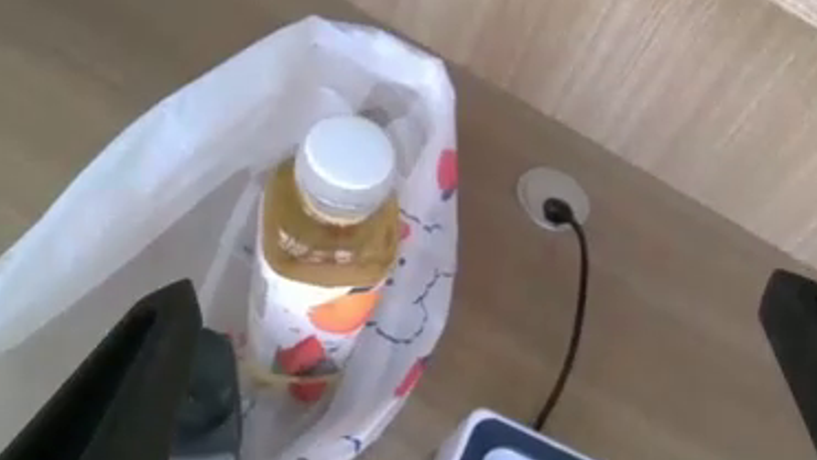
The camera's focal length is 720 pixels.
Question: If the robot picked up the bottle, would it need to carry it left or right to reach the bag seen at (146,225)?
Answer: left

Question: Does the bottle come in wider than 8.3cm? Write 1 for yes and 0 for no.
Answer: 0

